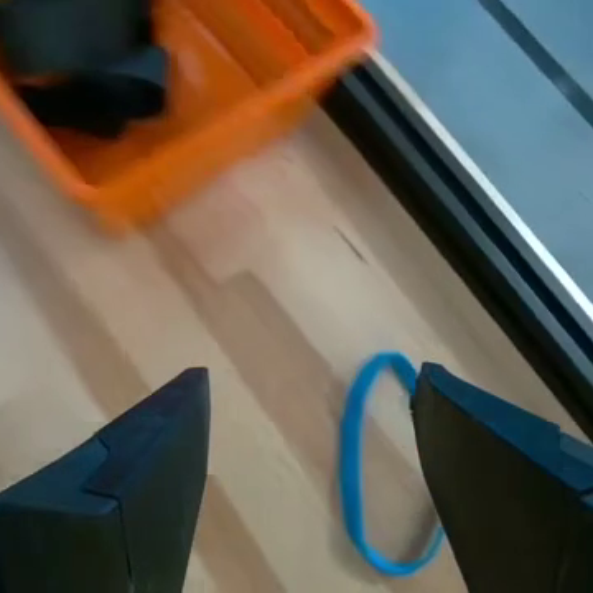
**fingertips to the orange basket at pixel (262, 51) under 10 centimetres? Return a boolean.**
False

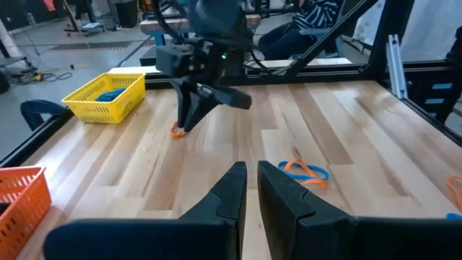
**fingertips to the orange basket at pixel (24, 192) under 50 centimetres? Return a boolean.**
True

